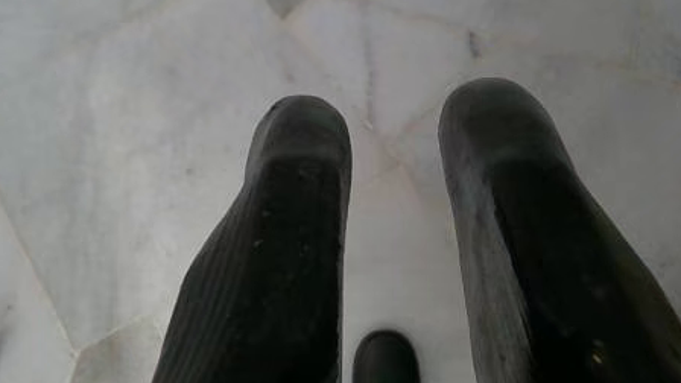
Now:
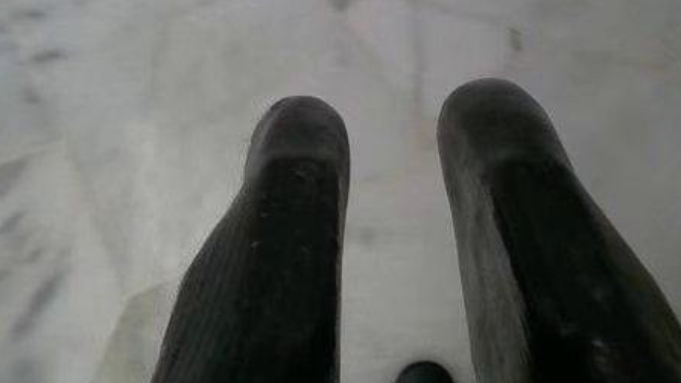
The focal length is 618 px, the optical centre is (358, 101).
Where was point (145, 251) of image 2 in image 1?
[92, 301]
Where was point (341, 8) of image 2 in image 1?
[284, 15]
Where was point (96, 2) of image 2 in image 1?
[11, 20]
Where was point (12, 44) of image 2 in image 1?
out of view
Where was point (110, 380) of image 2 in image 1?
out of view
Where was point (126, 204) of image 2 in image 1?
[68, 252]
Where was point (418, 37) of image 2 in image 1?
[369, 46]
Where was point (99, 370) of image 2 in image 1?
out of view
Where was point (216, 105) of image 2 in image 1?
[155, 137]
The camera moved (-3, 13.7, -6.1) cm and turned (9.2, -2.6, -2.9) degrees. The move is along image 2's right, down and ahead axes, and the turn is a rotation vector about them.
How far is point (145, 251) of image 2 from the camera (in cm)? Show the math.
Same point in image 1: (92, 301)
Lens distortion: small
Corrected for the turn = (92, 301) rotated by (-9.2, 2.6, 2.9) degrees = (96, 398)
Disparity in y = 398 - 251 = 147 px
Pixels from centre = 398 - 101 = 297 px
Depth = (focal length * move down - pixels from centre * move ahead) / disparity = (618 * 13.7 - 297 * (-6.1)) / 147 = (8466.6 - (-1811.7)) / 147 = 10278.3 / 147 = 69.9 cm
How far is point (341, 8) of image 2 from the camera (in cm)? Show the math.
Same point in image 1: (284, 15)
Lens distortion: small
Corrected for the turn = (284, 15) rotated by (-9.2, 2.6, 2.9) degrees = (315, 112)
Disparity in y = 112 - 8 = 104 px
Pixels from centre = 112 - 101 = 11 px
Depth = (focal length * move down - pixels from centre * move ahead) / disparity = (618 * 13.7 - 11 * (-6.1)) / 104 = (8466.6 - (-67.1)) / 104 = 8533.7 / 104 = 82.1 cm
